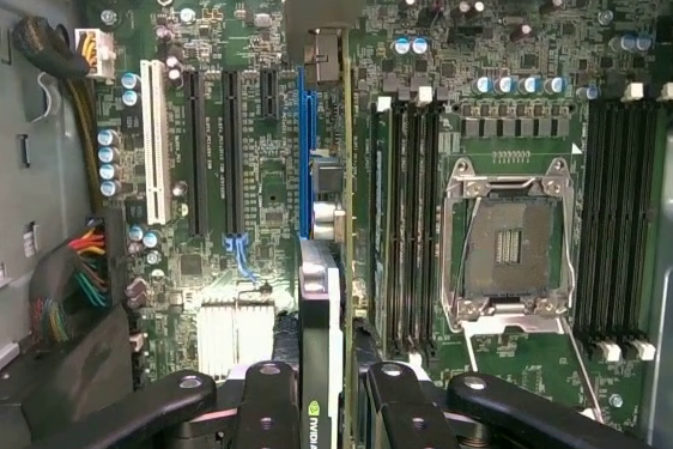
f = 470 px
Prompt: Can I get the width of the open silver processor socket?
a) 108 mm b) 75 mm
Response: b) 75 mm

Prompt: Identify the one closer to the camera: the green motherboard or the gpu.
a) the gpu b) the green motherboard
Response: a) the gpu

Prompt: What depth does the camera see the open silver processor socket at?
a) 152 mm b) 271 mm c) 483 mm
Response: b) 271 mm

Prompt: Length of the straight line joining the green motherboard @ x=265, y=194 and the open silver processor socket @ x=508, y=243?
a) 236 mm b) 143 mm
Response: b) 143 mm

